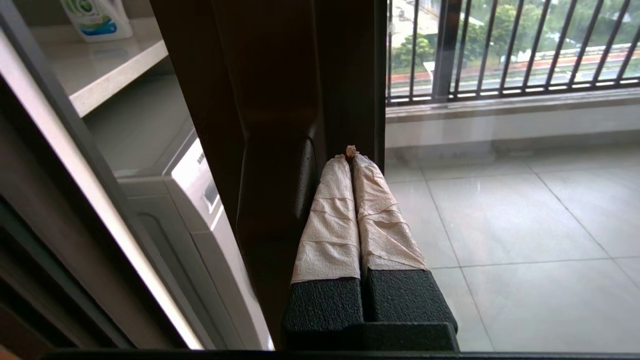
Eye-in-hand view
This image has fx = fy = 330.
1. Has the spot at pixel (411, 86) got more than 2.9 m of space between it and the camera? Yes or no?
no
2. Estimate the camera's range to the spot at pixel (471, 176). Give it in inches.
68.9 in
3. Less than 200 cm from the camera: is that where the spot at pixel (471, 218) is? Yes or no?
yes
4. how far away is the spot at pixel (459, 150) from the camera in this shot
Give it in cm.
189.3 cm
